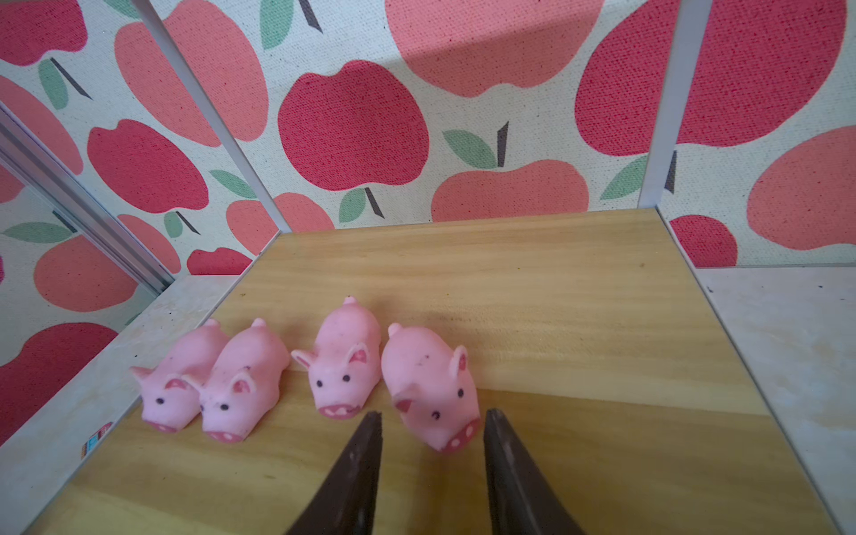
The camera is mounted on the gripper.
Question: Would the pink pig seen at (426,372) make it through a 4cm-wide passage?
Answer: Yes.

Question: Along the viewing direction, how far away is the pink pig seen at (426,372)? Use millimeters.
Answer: That's 110mm.

